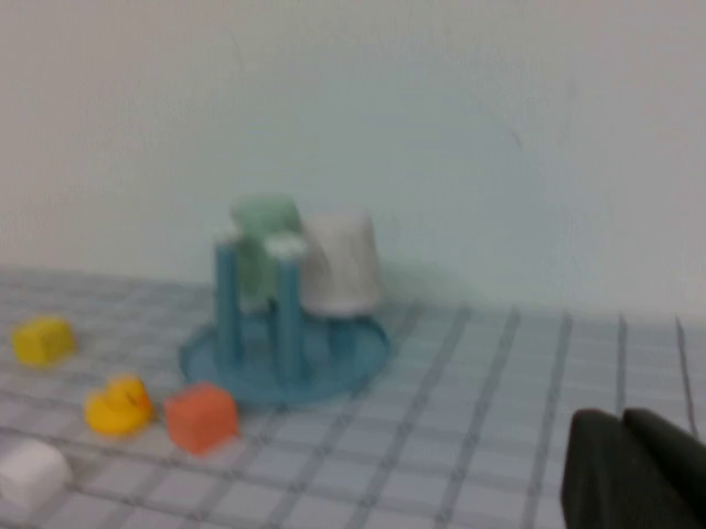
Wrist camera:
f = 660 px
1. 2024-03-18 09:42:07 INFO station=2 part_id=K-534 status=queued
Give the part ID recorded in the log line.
K-534
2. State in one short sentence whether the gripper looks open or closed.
The gripper looks closed, with its dark fingertips close together.
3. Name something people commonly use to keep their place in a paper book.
A bookmark
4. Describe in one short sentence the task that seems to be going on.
Cups seem to be getting hung on or taken off a blue rack.
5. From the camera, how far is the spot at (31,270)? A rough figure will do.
703 millimeters
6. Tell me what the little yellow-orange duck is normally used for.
Playing, often at bath time
